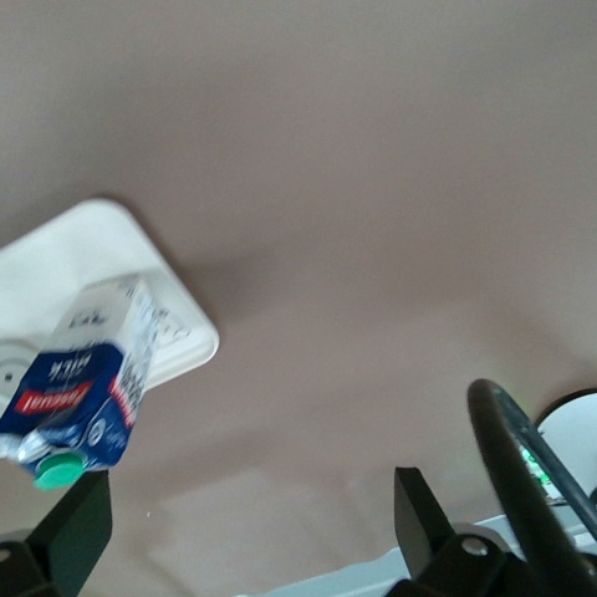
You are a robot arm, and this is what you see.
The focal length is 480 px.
1. Sideways distance, fingertips to the milk at column 83, row 392? Use inches.
left 5.5 in
2. How far back from the lens is the milk at column 83, row 392? Use inches.
14.4 in
